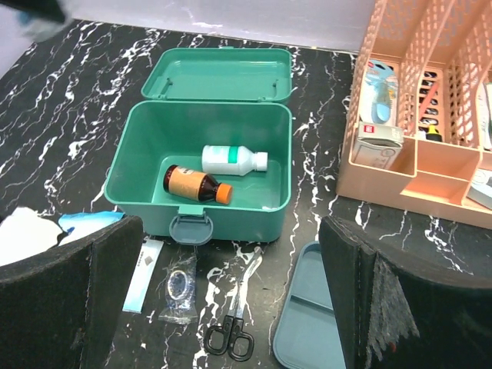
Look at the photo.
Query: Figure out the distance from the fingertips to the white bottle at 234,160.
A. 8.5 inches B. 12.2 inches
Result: B
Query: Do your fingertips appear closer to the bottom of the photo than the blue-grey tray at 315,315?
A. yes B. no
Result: B
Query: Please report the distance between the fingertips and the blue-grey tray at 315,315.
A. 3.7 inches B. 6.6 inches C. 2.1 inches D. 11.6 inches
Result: D
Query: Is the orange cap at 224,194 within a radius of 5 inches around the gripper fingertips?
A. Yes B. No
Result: B
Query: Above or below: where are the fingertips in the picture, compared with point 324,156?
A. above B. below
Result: B
